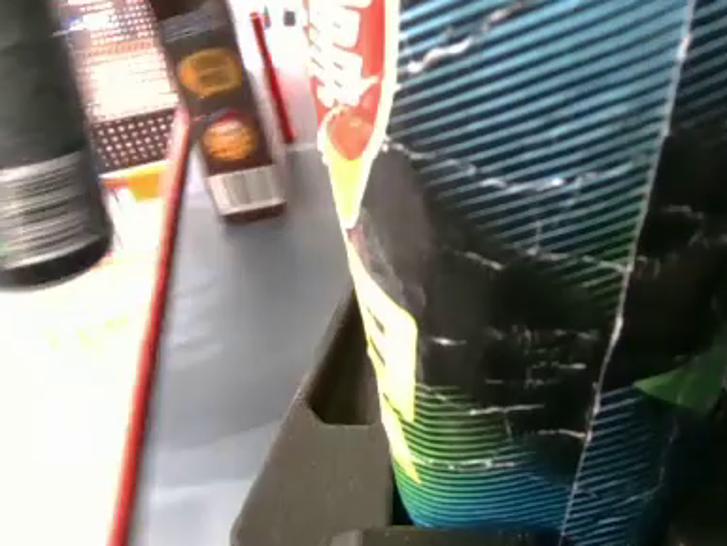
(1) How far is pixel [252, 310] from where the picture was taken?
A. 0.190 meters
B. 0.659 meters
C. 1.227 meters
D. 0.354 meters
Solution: D.
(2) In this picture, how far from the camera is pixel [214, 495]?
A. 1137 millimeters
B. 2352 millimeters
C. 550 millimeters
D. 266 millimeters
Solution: D.
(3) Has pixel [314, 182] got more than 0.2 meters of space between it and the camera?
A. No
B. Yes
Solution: B.
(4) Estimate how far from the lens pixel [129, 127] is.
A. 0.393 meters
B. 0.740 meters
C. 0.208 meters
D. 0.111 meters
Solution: B.
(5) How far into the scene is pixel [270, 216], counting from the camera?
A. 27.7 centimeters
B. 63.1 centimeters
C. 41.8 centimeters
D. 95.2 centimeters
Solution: C.
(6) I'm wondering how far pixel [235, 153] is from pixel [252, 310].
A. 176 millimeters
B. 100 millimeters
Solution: B.
